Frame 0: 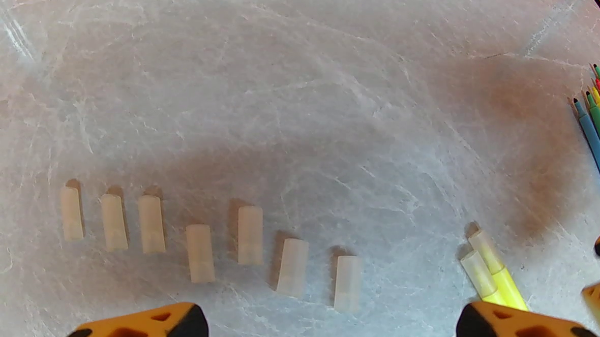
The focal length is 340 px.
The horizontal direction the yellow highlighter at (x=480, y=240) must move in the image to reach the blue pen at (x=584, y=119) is right.
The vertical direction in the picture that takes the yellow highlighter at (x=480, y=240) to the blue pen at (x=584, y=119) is up.
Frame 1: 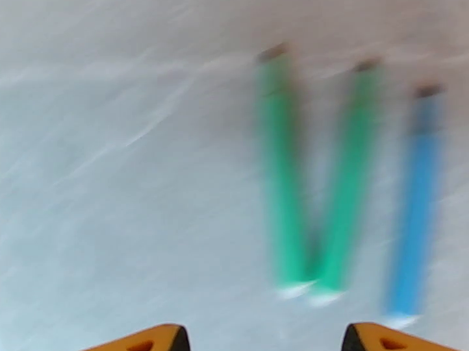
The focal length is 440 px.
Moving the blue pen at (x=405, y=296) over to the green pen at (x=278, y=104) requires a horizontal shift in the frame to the left.
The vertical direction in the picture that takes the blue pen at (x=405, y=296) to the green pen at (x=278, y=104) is up.
